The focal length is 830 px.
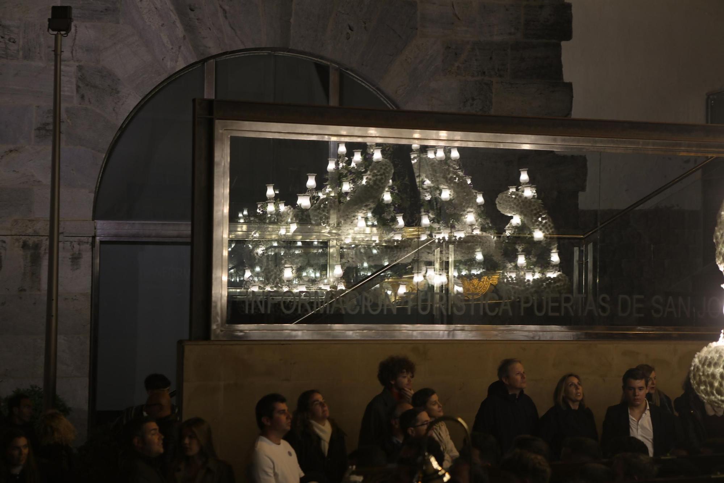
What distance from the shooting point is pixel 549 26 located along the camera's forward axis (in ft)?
36.8

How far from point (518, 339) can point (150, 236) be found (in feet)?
17.1

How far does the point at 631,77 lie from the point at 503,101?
2.40 metres

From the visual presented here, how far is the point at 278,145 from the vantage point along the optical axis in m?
6.50

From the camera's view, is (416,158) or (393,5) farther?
(393,5)

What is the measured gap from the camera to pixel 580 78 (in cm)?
1170

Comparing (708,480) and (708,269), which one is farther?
(708,269)

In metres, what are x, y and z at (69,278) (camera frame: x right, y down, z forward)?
(-3.41, 0.43, 9.65)

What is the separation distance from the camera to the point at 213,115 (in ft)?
20.8

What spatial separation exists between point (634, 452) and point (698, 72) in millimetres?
9529

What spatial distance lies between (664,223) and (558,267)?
1.05 metres

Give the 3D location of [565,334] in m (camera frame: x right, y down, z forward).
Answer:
(1.70, 0.77, 6.88)

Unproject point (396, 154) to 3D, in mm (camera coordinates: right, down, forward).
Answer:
(280, -705, 6715)

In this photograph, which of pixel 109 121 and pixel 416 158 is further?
pixel 109 121

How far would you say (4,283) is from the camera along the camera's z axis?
9469 millimetres

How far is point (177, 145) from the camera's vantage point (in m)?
10.3

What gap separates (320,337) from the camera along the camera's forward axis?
643cm

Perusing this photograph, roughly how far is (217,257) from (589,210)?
3.12 metres

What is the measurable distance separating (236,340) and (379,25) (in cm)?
592

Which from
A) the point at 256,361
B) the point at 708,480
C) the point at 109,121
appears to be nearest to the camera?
the point at 708,480

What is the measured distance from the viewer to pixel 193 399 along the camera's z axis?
6.02 metres

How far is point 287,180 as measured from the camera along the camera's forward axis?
646cm

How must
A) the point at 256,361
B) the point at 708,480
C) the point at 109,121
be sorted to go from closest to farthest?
1. the point at 708,480
2. the point at 256,361
3. the point at 109,121
